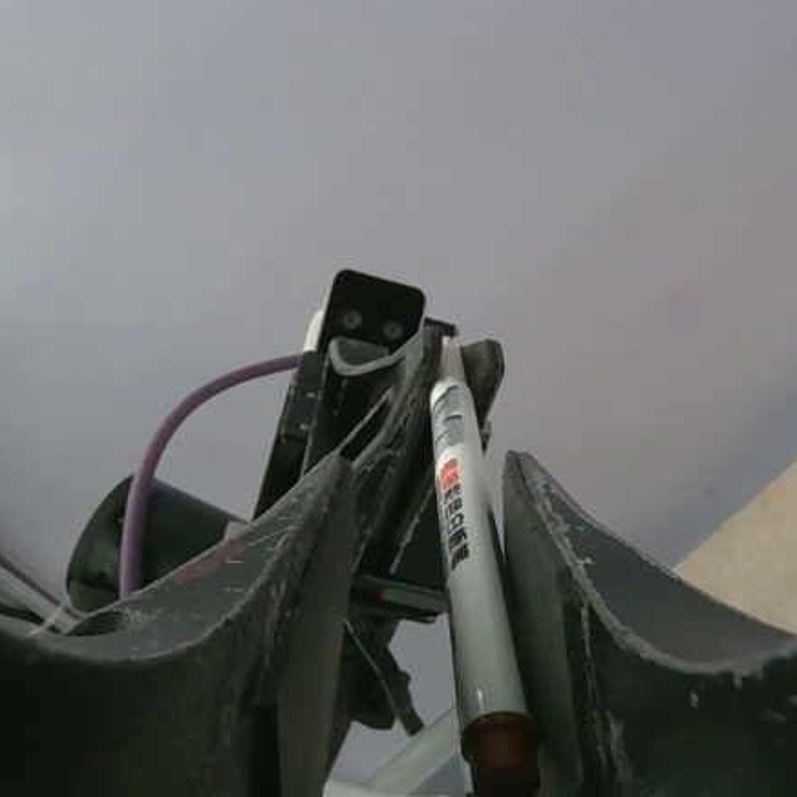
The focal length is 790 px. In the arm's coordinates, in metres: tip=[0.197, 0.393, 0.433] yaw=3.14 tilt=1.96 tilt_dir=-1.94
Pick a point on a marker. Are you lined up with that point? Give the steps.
Marker: pixel (496, 719)
Where the gripper would land if lowered straight down: (441, 484)
Gap right in the image ≈ 0.005 m
Gap up in the image ≈ -0.058 m
Image right, in the arm's axes = (cos(yaw), sin(yaw)) = (cos(3.14), sin(3.14)) = (-1.000, 0.002)
Image up, in the arm's axes = (-sin(yaw), cos(yaw)) = (-0.002, -1.000)
Move = gap right * image right + gap up * image up = 0.005 * (-1.000, 0.002) + (-0.058) * (-0.002, -1.000) = (-0.005, 0.058) m
Goal = tip + move = (0.197, 0.393) + (-0.005, 0.058) = (0.192, 0.451) m
Length of the move = sqrt((-0.005)^2 + 0.058^2) = 0.058 m
Lined up (within 0.02 m)? 0.058 >= 0.02, so no
